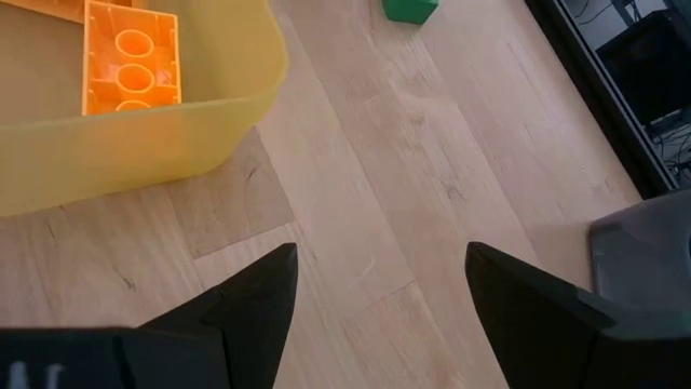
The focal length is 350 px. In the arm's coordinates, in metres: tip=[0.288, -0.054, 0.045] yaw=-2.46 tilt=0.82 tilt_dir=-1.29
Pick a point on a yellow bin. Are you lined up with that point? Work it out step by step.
Yellow bin: at (76, 157)
Spot straight below the gripper: (324, 279)
Gap right in the picture ≈ -0.086 m
Gap up in the picture ≈ 0.021 m
Picture right, in the arm's axes = (cos(yaw), sin(yaw)) = (cos(-2.46), sin(-2.46)) = (-0.777, -0.630)
Picture up, in the arm's axes = (-sin(yaw), cos(yaw)) = (0.630, -0.777)
Move = gap right * picture right + gap up * picture up = -0.086 * (-0.777, -0.630) + 0.021 * (0.630, -0.777) = (0.080, 0.038) m
New position = tip + move = (0.288, -0.054) + (0.080, 0.038) = (0.368, -0.016) m
Distance to move = sqrt(0.080^2 + 0.038^2) = 0.089 m
Lined up (within 0.02 m)? 0.089 >= 0.02, so no
